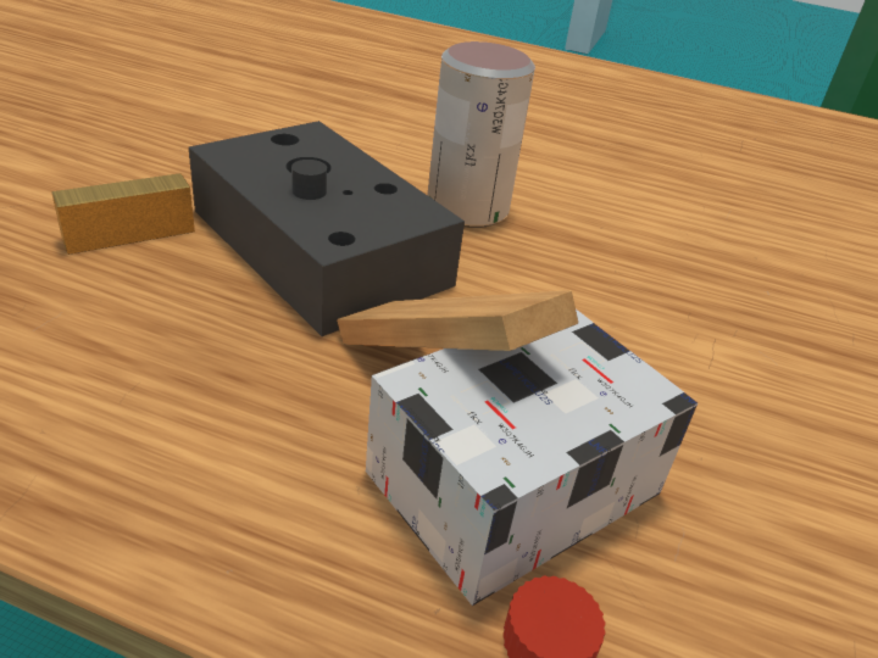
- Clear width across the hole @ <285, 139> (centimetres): 2.0
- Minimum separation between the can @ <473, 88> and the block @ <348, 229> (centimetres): 4.5
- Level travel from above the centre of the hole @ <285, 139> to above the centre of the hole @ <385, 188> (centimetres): 9.9
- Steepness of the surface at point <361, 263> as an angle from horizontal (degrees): 90
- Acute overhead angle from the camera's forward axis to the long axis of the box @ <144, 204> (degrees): 55
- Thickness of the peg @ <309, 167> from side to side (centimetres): 2.2
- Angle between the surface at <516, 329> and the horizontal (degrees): 55
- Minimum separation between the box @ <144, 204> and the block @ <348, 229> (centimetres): 0.9
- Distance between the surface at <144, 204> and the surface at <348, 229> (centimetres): 14.9
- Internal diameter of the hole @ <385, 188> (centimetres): 1.6
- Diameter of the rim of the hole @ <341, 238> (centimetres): 1.6
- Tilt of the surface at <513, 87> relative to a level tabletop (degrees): 90
